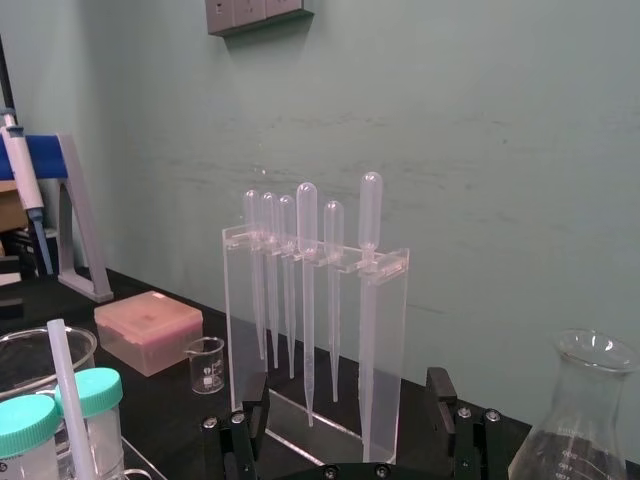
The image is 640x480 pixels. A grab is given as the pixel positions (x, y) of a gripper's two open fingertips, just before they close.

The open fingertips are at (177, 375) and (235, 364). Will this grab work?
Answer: Yes

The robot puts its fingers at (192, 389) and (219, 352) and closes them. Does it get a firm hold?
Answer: Yes

